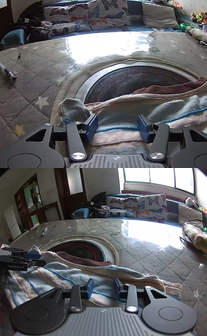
* **farther item, the striped garment @ 179,117 vs the pen @ 7,71:** the pen
* **farther item, point 181,106 vs the grey star-quilted cover @ 26,84:** the grey star-quilted cover @ 26,84
* **farther item, point 47,35 vs point 94,59:** point 47,35
* **farther item, point 137,24 vs point 53,28:** point 137,24
* **spatial distance point 137,24 to the pen @ 7,71:** 1.905 m
* **depth at point 66,8:** 1.483 m
* **camera depth of point 199,10:** 1.573 m
